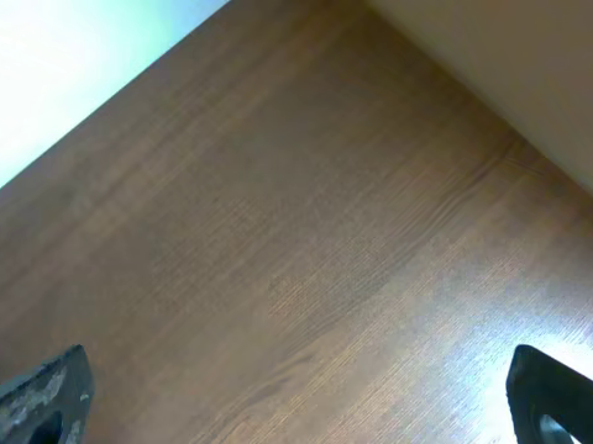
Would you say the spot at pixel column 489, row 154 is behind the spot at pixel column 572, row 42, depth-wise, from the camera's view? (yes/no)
Yes
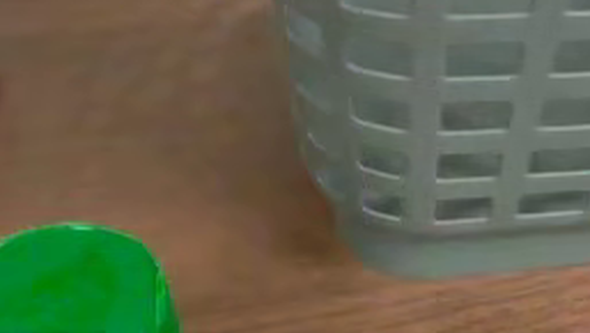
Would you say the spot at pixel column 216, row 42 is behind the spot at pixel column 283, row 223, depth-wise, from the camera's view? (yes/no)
Yes
